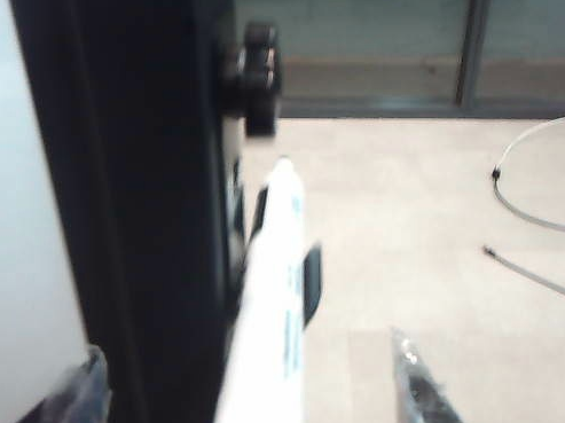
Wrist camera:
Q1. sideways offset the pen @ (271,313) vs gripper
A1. The horizontal offset in the image from the tool tip to the pen @ (271,313) is 0.003 m to the right.

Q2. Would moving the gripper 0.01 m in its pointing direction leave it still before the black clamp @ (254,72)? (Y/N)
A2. Y

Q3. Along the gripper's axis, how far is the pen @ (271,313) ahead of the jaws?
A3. Projected onto the approach axis, the distance from the fingertips to the pen @ (271,313) comes to 0.013 m.

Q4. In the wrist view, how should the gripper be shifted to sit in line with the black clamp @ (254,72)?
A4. Pointing the fingers straight at the black clamp @ (254,72) calls for a shift of 0.001 m to the right and 0.047 m up.

